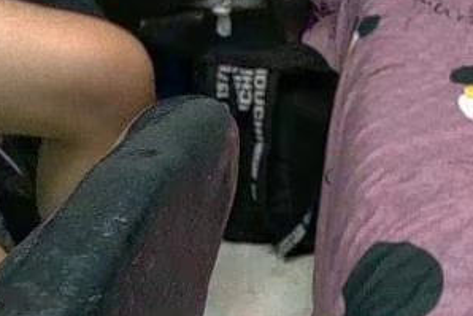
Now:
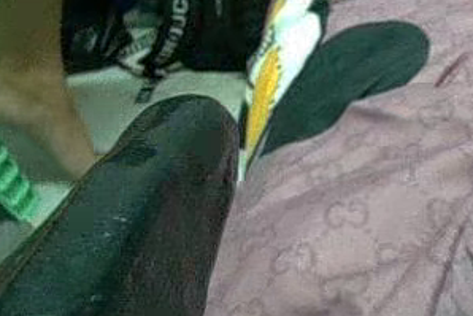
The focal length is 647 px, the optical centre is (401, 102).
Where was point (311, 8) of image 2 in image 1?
out of view
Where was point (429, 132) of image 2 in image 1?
out of view
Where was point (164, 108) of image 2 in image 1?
on the gripper
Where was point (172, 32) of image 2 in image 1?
hidden
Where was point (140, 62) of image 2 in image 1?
hidden
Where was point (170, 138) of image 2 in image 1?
on the gripper
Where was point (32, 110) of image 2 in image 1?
out of view
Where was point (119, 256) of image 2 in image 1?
on the gripper
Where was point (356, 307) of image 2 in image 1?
out of view
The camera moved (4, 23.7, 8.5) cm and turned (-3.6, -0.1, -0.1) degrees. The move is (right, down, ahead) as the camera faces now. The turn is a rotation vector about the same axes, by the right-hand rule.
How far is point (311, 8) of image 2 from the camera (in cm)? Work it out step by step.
Match in image 1: out of view, so can't triangulate
Depth by eye: about 40.7 cm
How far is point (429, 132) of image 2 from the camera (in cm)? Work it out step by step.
Match in image 1: out of view, so can't triangulate
Depth by eye: about 26.8 cm
